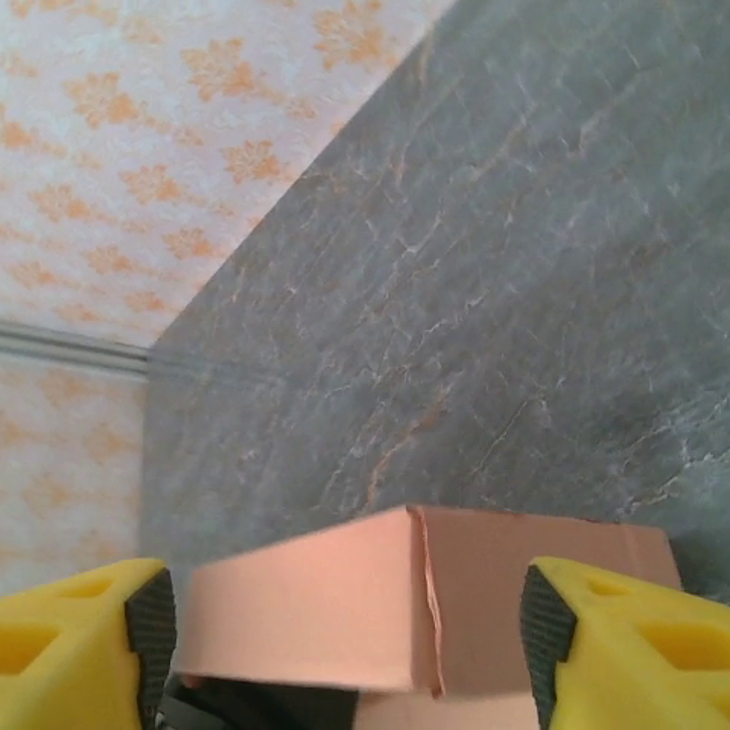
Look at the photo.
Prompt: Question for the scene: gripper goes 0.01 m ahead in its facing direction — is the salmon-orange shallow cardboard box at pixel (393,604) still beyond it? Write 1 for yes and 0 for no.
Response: 1

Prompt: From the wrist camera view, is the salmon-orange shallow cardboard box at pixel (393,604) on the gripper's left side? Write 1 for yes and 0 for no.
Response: 0

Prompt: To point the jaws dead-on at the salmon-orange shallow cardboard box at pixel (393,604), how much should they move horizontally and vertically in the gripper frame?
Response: 0.011 m right, then 0.035 m down

